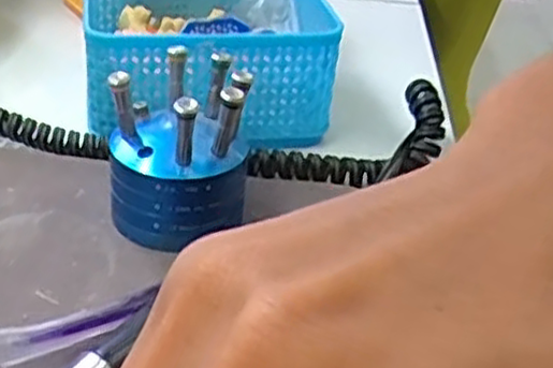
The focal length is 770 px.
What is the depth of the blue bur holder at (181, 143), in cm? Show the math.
Edges: (177, 46), (177, 252)
True span ≈ 8.8 cm
Span in pixels = 252 − 46 = 206 px
Distance = focal length × true span ÷ span in pixels = 770 × 8.8 ÷ 206 = 32.9 cm
